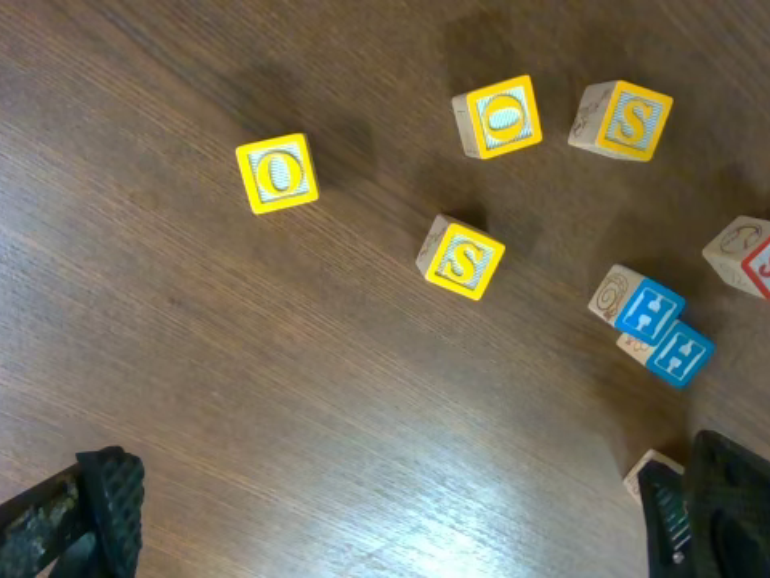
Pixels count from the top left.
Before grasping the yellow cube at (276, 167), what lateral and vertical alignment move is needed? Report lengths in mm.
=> left: 52 mm, up: 20 mm
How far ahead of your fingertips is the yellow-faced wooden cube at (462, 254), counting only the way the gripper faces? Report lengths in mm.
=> approximately 161 mm
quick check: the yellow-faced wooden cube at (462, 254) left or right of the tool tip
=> right
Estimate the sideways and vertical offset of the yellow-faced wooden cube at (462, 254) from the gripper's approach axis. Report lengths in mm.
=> right: 32 mm, down: 22 mm
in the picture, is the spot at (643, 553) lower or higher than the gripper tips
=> lower
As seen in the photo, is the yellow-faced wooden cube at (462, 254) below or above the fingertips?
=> above
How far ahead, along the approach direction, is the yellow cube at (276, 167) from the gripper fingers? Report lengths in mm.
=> approximately 158 mm
